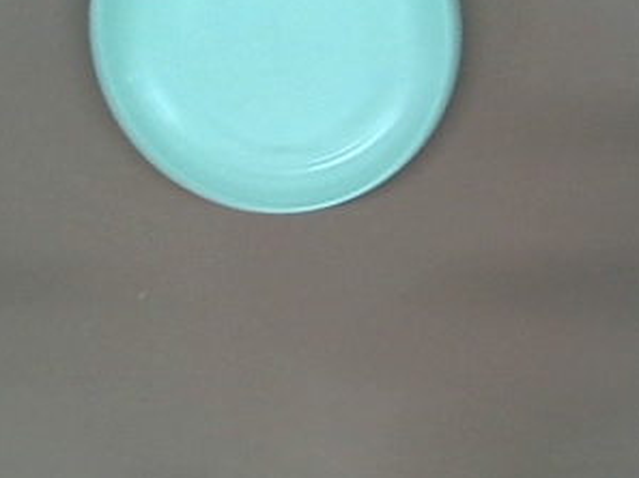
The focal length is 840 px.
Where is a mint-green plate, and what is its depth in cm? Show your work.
Location: (278, 33)
Endpoints: (91, 27), (459, 27)
Apparent size = 459 - 91 = 368 px
Physical size ≈ 20.1 cm
Distance from the camera = focal length · physical size / apparent size = 840 · 20.1 / 368 = 45.9 cm
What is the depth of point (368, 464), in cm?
59.8
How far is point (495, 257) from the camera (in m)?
0.534
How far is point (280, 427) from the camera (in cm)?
58.4
